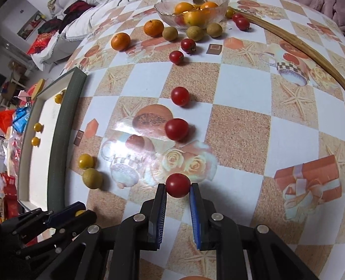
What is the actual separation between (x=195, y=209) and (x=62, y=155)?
239 millimetres

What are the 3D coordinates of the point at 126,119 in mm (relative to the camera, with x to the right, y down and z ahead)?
(-61, -27, 192)

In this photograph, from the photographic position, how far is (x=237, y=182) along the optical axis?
13.0cm

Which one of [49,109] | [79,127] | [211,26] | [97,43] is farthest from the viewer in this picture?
[97,43]

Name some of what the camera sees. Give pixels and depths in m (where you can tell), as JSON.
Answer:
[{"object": "red tomato", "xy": [178, 185], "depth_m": 0.113}, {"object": "glass bowl", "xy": [215, 0]}]

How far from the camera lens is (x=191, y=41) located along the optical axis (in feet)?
0.578

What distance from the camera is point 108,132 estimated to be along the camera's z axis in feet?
0.641

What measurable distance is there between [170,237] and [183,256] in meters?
0.026

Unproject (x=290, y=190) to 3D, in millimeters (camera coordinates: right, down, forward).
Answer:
(115, 47, 110)

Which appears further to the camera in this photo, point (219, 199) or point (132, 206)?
point (132, 206)

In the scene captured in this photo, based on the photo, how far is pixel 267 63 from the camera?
0.507 ft

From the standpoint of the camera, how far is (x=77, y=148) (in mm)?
210

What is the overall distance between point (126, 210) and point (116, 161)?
2.37 inches

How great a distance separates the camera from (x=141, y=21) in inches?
10.82

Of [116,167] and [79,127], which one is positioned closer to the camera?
[116,167]

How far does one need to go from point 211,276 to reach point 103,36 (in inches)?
20.64

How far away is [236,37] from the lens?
18.2cm

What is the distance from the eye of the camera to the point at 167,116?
0.173 metres
